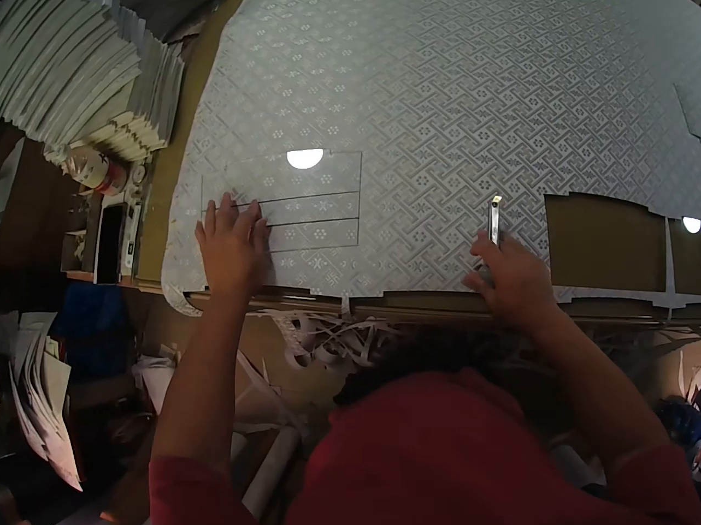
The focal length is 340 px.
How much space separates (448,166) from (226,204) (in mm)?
337

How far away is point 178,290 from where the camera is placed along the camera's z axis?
509 mm

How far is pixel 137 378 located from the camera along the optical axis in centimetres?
140.3

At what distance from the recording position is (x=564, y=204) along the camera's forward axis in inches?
17.07

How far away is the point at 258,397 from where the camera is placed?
4.513 ft

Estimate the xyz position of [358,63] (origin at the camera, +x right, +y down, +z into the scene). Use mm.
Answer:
(4, -347, 512)

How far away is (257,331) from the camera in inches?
56.79

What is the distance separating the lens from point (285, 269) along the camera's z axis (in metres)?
0.482

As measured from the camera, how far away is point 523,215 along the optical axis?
17.31 inches

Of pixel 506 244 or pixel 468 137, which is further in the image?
pixel 468 137

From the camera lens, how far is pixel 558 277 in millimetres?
422

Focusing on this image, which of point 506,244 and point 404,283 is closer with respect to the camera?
point 506,244

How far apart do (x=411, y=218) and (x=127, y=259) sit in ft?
1.740

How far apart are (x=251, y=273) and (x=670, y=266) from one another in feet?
2.258

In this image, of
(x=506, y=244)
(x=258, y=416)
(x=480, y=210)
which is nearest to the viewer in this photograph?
(x=506, y=244)

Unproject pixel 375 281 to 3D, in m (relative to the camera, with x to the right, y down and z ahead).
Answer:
(0.034, 0.026, 0.464)

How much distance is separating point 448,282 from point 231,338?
0.298 meters

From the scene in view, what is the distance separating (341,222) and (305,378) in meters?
1.006

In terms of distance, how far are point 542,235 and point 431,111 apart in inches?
10.19

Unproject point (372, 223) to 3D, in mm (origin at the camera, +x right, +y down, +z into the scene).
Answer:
(32, -55, 475)

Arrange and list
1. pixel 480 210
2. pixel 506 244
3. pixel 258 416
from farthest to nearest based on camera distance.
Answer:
pixel 258 416
pixel 480 210
pixel 506 244

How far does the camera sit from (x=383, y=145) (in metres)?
0.486
